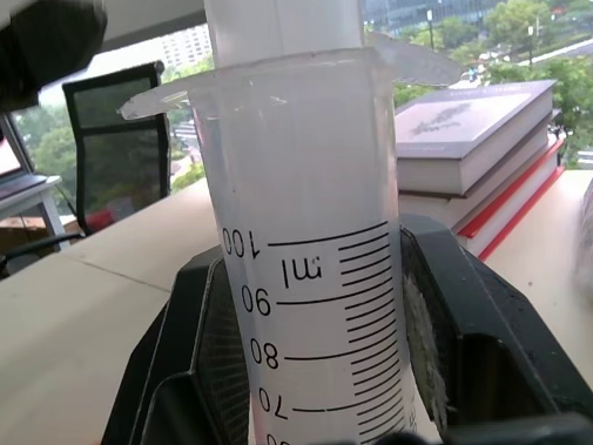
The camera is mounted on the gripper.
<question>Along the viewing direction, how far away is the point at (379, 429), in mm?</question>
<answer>86</answer>
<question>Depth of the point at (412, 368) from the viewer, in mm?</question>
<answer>89</answer>
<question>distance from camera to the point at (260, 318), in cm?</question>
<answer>8.0</answer>
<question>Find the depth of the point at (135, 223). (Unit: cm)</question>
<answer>73.2</answer>
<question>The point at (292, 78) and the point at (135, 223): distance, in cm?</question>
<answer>71.0</answer>
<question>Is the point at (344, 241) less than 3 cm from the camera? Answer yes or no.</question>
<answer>no</answer>
